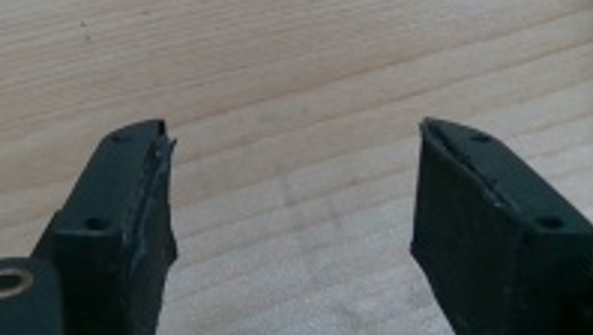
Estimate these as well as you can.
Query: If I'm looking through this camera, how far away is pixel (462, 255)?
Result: Pixel (462, 255) sits about 8.9 cm away.
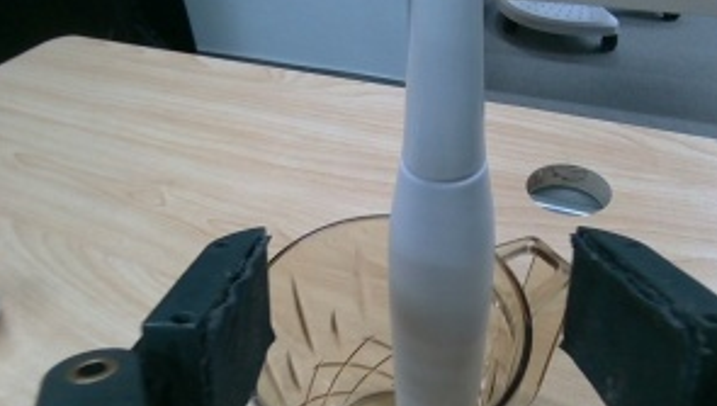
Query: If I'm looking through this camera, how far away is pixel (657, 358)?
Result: Pixel (657, 358) sits about 7.0 cm away.
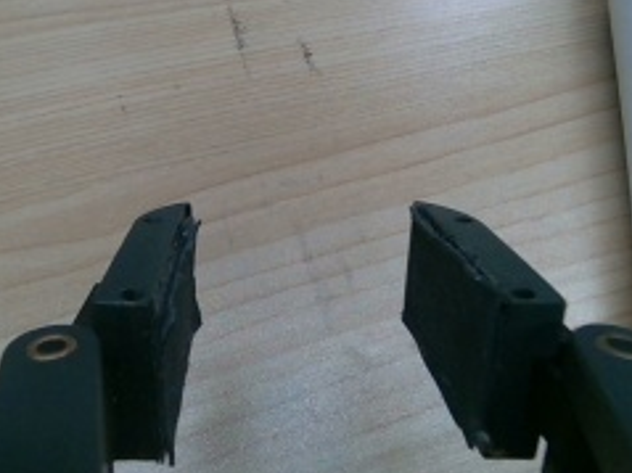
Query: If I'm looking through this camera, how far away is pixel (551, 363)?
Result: Pixel (551, 363) sits about 7.7 cm away.
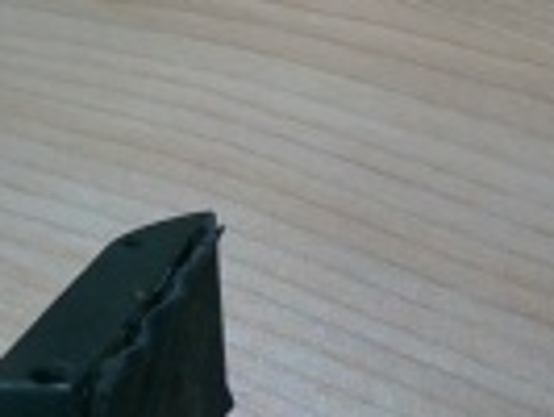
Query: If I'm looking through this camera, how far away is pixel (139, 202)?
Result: Pixel (139, 202) sits about 17.4 cm away.
